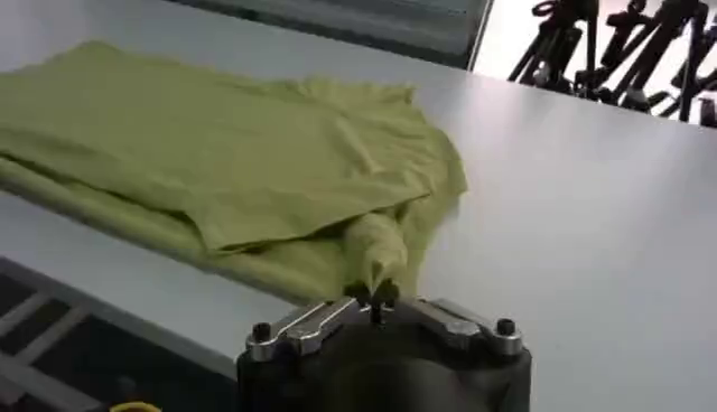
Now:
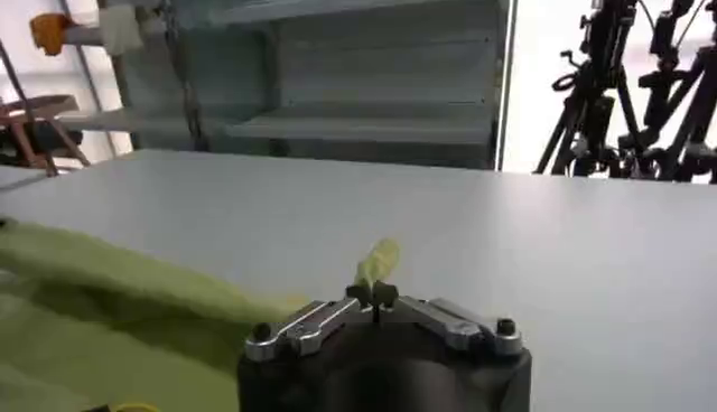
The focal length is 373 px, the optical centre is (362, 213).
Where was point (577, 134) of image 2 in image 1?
[542, 63]
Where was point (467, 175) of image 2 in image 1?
[446, 72]
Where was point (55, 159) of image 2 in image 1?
out of view
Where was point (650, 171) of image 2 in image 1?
hidden
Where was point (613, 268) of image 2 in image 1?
[548, 153]
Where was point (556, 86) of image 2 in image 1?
[535, 11]
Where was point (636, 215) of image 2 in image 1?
[574, 123]
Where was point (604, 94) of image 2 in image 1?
[575, 25]
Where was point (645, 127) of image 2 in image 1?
[601, 65]
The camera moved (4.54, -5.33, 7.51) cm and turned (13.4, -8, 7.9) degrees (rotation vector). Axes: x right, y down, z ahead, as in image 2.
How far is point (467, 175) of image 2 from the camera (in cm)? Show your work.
In image 1: (446, 72)
Lens distortion: small
Without the rotation = (446, 72) rotated by (-13.4, 8, -7.9) degrees = (482, 148)
Shift in y = 148 − 175 = -27 px
Pixels from centre = 148 − 213 = -65 px
Depth = (focal length × move down − pixels from centre × move ahead) ÷ shift = (373 × (-5.33) − (-65) × 7.51) ÷ (-27) = (-1988.09 − (-488.15)) ÷ (-27) = -1499.94 ÷ (-27) = 55.6 cm
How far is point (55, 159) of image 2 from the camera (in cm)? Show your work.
In image 1: out of view, so can't triangulate
Depth by eye ≈ 229.0 cm
